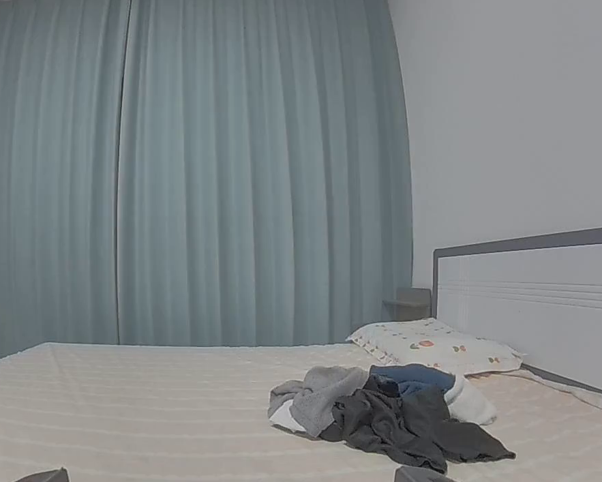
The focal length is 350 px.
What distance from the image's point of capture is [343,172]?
2078mm

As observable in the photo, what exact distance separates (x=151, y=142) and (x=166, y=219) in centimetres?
46.9

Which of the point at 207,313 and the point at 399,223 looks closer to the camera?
the point at 207,313

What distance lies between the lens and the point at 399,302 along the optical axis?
197.9 centimetres

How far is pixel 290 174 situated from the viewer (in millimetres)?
2015

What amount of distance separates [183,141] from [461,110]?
1441 mm

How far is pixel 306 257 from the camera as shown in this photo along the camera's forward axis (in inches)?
78.02

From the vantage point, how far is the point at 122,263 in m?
1.802

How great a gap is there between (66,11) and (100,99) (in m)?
0.836

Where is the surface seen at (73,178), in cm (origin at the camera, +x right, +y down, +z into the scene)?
(-130.3, -41.3, 180.6)

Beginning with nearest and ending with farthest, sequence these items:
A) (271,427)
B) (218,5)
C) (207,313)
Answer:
(271,427), (207,313), (218,5)

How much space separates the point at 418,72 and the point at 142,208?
1742 millimetres

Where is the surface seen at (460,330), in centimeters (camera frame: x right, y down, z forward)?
(71.0, 36.7, 149.1)

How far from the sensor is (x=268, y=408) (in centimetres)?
73.9

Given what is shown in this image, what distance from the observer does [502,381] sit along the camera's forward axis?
1008mm

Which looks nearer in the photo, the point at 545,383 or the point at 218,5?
the point at 545,383

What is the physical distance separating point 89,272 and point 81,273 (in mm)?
53

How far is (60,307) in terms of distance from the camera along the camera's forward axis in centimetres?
171.0

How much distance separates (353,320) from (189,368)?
1.118 meters

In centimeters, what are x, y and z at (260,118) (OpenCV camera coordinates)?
(-21.9, -71.2, 202.3)

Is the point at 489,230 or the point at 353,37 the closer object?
the point at 489,230

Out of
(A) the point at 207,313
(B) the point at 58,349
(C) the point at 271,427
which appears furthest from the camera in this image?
(A) the point at 207,313

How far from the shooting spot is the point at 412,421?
0.644 metres
